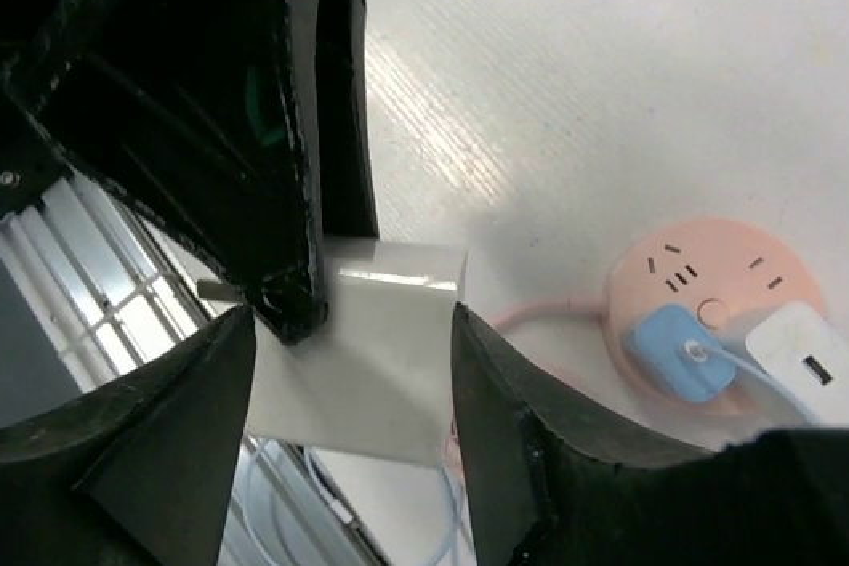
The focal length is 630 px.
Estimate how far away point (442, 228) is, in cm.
38.1
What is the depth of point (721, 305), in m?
0.314
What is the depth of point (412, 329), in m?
0.153
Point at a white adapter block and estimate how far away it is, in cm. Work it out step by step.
Pixel: (364, 390)
Opposite edges: (346, 451), (366, 240)
Size in pixels = √((366 − 346)² + (451 − 240)²) = 212 px
Physical size ≈ 5.5 cm
Depth = focal length × physical size ÷ size in pixels = 630 × 5.5 ÷ 212 = 16.3 cm
